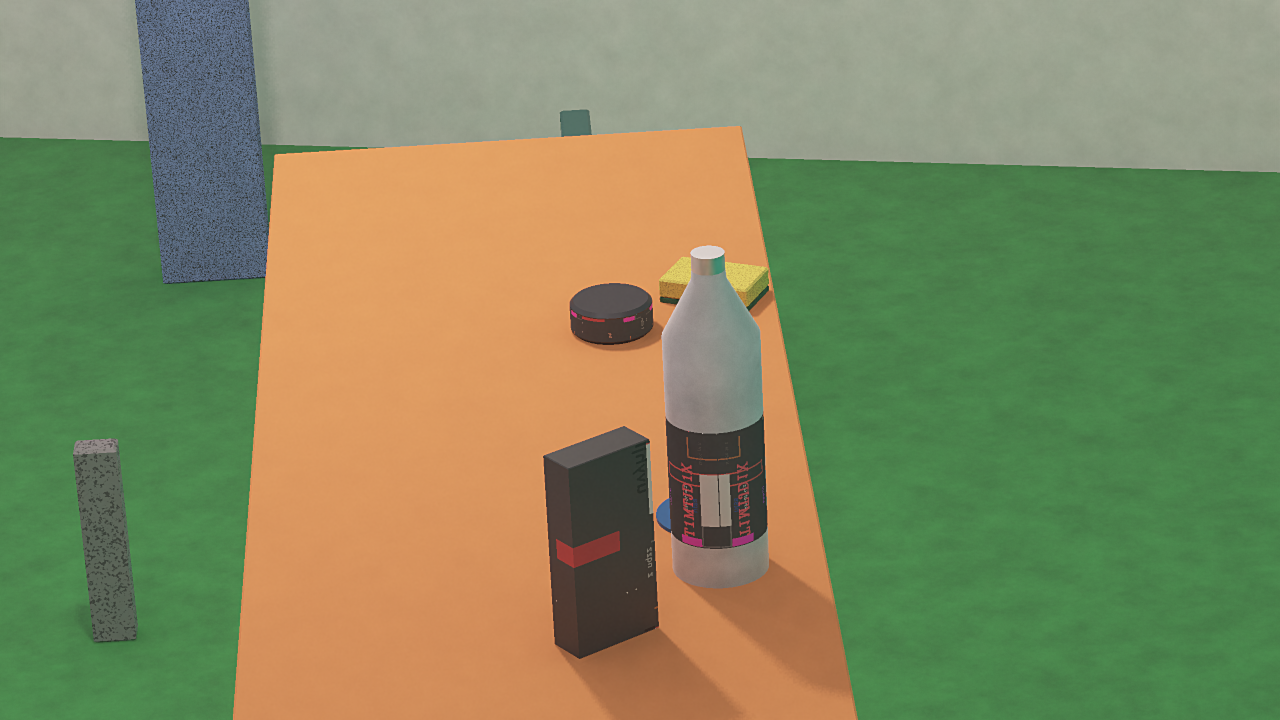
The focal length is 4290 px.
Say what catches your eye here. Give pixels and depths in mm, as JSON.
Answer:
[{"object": "can", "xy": [611, 313], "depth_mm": 4347}, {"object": "bottle", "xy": [715, 431], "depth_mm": 3802}]

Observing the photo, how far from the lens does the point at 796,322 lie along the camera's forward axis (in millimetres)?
6670

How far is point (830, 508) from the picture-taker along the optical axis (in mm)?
6080

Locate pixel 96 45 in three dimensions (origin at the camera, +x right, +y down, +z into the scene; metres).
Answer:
(-0.943, -0.546, 7.440)

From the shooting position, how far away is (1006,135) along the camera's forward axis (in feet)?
23.610

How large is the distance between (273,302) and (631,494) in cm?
87.1

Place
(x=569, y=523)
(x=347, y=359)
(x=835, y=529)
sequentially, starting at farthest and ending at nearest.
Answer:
1. (x=835, y=529)
2. (x=347, y=359)
3. (x=569, y=523)

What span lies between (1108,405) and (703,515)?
8.491 ft

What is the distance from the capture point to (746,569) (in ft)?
12.685

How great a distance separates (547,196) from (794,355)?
186.8 centimetres

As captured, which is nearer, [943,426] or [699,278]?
[699,278]

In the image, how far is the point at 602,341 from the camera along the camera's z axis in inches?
171.51

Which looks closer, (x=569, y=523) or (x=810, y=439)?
(x=569, y=523)

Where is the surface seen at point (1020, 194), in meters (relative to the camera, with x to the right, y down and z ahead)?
(0.630, -0.274, 7.098)

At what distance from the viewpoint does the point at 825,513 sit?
19.903ft

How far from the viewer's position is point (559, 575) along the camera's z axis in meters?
3.743

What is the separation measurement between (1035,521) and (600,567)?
7.714 feet

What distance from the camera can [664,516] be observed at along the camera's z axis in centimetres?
399.4
